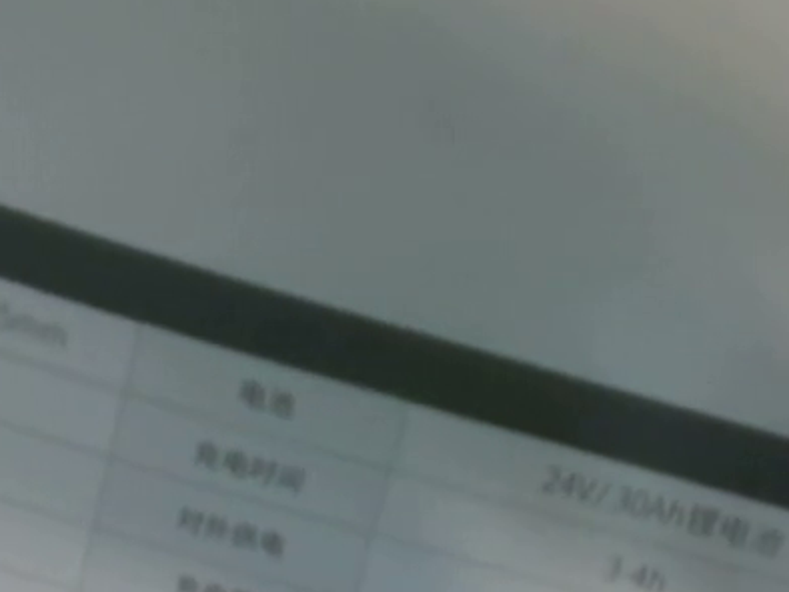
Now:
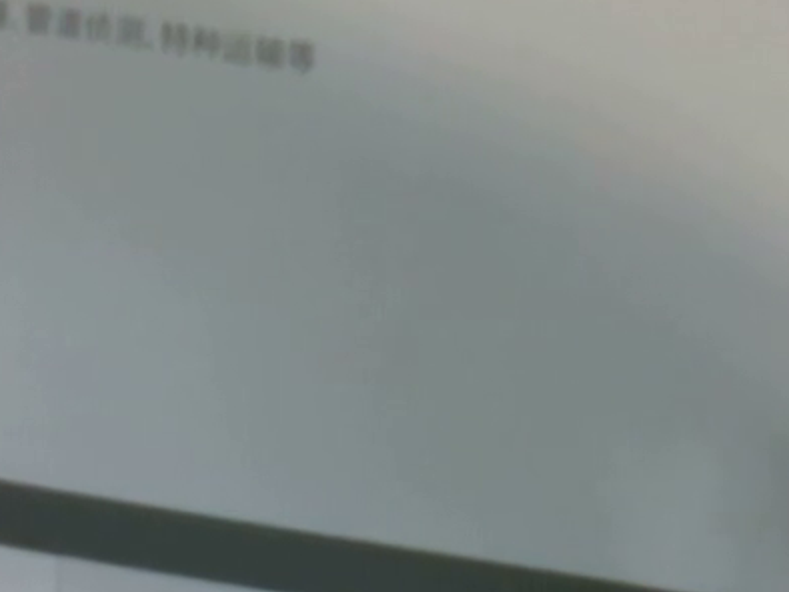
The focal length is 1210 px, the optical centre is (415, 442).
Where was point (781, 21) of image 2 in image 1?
out of view
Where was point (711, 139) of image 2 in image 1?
out of view
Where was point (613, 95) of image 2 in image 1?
out of view
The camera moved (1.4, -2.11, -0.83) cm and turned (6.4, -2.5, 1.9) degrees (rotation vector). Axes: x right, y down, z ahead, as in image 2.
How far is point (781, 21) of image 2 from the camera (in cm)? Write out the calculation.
Same point in image 1: out of view, so can't triangulate
Depth ≈ 13.4 cm
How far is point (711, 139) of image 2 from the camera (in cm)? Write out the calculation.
Same point in image 1: out of view, so can't triangulate
Depth ≈ 13.7 cm
